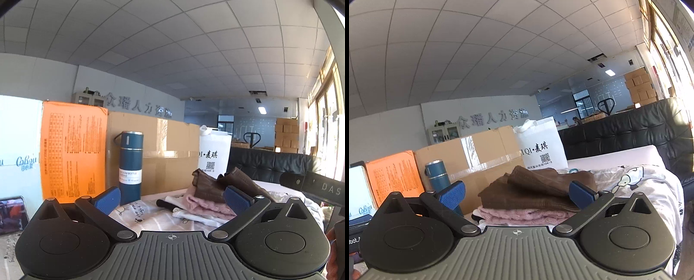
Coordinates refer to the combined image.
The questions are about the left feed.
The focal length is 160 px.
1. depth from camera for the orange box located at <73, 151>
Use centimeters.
around 36.1 centimeters
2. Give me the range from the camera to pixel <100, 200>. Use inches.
around 3.7 inches
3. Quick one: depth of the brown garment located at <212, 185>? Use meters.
around 0.352 meters
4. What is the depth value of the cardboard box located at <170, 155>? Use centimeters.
around 59.4 centimeters
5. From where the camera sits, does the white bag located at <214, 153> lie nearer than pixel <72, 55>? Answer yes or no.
yes
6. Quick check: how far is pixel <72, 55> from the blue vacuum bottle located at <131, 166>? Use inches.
around 133.9 inches
